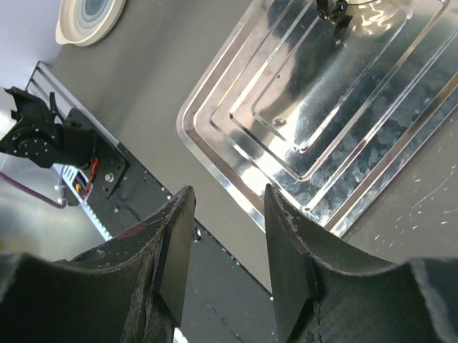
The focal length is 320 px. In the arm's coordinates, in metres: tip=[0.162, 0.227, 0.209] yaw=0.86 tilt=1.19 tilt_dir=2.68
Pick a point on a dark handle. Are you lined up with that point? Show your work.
Dark handle: pixel (331, 10)
Spot straight below the gripper: (337, 212)
Error right in the picture ≈ 0.019 m
Error up in the picture ≈ 0.194 m
Picture right, in the arm's axes = (cos(yaw), sin(yaw)) = (cos(0.86), sin(0.86)) = (0.652, 0.758)
Picture up, in the arm's axes = (-sin(yaw), cos(yaw)) = (-0.758, 0.652)
Move = error right * picture right + error up * picture up = 0.019 * (0.652, 0.758) + 0.194 * (-0.758, 0.652) = (-0.135, 0.141) m
Target = tip + move = (0.162, 0.227) + (-0.135, 0.141) = (0.027, 0.368) m
Distance to move = sqrt((-0.135)^2 + 0.141^2) = 0.195 m
Lined up (within 0.02 m)? 0.195 >= 0.02, so no
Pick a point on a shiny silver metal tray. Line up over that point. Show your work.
Shiny silver metal tray: pixel (304, 106)
Spot straight below the gripper: (337, 212)
Error right in the picture ≈ -0.027 m
Error up in the picture ≈ 0.114 m
Picture right, in the arm's axes = (cos(yaw), sin(yaw)) = (cos(0.86), sin(0.86)) = (0.652, 0.758)
Picture up, in the arm's axes = (-sin(yaw), cos(yaw)) = (-0.758, 0.652)
Move = error right * picture right + error up * picture up = -0.027 * (0.652, 0.758) + 0.114 * (-0.758, 0.652) = (-0.104, 0.054) m
Target = tip + move = (0.162, 0.227) + (-0.104, 0.054) = (0.058, 0.281) m
Distance to move = sqrt((-0.104)^2 + 0.054^2) = 0.117 m
Lined up to begin with (within 0.02 m)? 0.117 >= 0.02, so no
